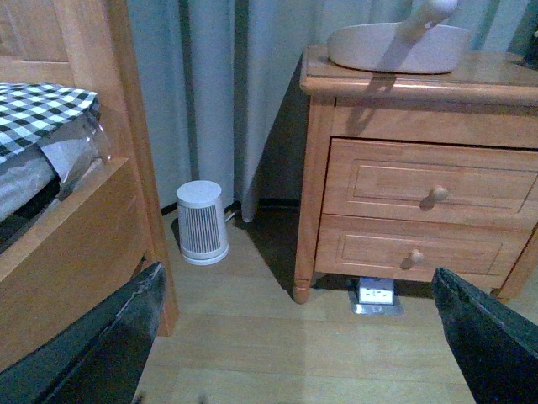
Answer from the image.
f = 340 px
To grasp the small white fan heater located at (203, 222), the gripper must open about twelve centimetres.
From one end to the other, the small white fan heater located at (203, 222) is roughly twenty-two centimetres.
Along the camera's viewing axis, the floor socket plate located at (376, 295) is seventy-four centimetres out.
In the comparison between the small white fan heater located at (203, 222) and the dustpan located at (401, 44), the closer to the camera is the dustpan.
